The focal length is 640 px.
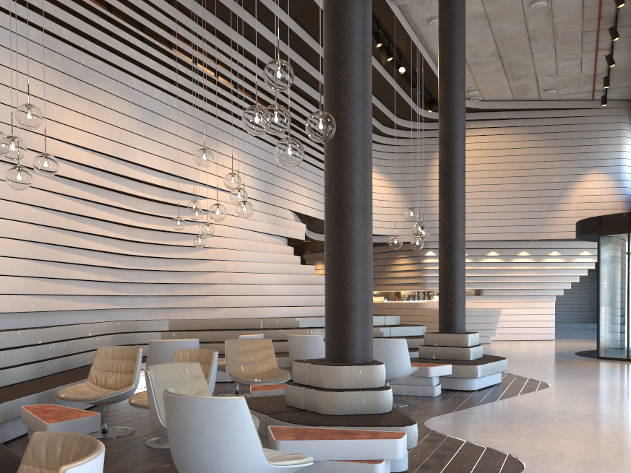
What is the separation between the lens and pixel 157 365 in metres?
4.24

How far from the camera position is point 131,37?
811cm

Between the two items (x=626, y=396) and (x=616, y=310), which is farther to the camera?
(x=616, y=310)

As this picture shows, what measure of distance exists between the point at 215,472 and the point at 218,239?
712 centimetres

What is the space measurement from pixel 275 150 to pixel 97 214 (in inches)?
181

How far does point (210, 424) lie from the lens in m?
2.78

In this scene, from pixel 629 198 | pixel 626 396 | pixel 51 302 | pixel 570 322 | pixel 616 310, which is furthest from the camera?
pixel 570 322

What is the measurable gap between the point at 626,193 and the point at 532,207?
2297mm

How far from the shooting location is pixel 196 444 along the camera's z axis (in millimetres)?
2807

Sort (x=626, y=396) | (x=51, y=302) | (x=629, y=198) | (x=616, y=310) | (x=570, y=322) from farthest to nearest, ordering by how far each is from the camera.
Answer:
(x=570, y=322) > (x=629, y=198) > (x=616, y=310) > (x=626, y=396) > (x=51, y=302)

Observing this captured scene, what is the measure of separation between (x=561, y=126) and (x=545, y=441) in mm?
13035

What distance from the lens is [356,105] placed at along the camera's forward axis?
492 cm

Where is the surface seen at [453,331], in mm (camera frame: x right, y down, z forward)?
(1926, 1327, 8780)

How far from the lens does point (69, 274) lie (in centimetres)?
726

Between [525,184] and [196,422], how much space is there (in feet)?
49.7

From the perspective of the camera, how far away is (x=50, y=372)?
6.87 m

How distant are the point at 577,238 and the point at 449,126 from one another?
610 centimetres

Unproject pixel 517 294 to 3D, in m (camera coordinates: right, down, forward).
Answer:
(5.62, 1.63, 17.66)

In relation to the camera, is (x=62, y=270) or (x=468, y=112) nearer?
(x=62, y=270)

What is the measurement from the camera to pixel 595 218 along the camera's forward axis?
12.5 metres

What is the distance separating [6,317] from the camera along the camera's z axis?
6.35m

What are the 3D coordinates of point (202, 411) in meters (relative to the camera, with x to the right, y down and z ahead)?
(-0.51, 0.78, 2.79)

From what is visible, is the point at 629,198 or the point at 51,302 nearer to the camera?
the point at 51,302
